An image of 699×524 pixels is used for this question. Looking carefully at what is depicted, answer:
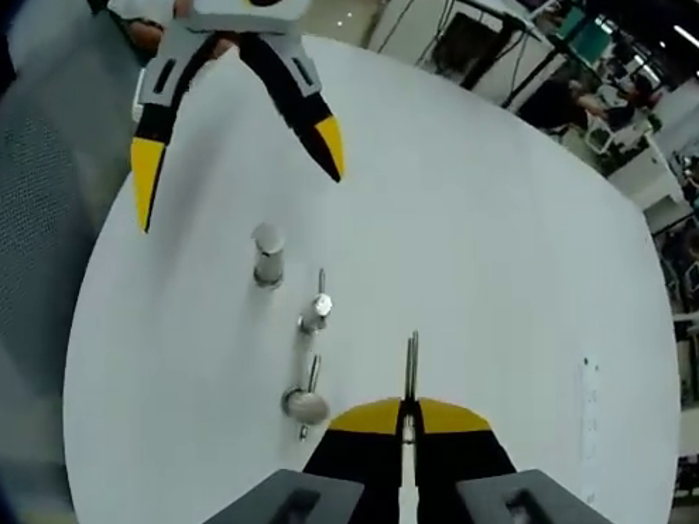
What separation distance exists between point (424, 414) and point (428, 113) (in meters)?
0.417

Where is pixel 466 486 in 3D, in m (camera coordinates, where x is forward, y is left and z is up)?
(0.047, -0.023, -0.049)

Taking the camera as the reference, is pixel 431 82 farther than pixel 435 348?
Yes

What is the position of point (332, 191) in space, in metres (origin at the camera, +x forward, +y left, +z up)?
(0.290, 0.018, 0.070)

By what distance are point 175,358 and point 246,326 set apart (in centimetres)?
6.5

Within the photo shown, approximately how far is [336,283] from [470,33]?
2.334 metres

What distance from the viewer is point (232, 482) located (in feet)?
0.544

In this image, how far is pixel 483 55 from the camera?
1.939 ft

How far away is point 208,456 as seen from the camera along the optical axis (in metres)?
0.170

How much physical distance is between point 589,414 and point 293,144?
50.9 centimetres

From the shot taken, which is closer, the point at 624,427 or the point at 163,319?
the point at 163,319

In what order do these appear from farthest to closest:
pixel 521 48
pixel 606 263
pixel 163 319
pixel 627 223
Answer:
1. pixel 521 48
2. pixel 627 223
3. pixel 606 263
4. pixel 163 319

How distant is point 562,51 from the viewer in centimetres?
102.8

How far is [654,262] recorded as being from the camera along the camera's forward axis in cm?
51.8

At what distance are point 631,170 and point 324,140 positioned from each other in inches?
146.65

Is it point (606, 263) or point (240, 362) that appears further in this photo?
point (606, 263)

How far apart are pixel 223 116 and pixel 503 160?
1.321 ft

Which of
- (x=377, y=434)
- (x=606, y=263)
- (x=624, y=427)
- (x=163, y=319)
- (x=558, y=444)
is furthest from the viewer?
(x=606, y=263)

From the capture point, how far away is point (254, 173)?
0.276 meters

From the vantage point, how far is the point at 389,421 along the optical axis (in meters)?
0.088

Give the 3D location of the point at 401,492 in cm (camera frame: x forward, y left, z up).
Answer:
(19.0, -3.5, -19.0)

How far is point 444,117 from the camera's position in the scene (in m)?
0.401

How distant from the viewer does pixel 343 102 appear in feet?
1.155
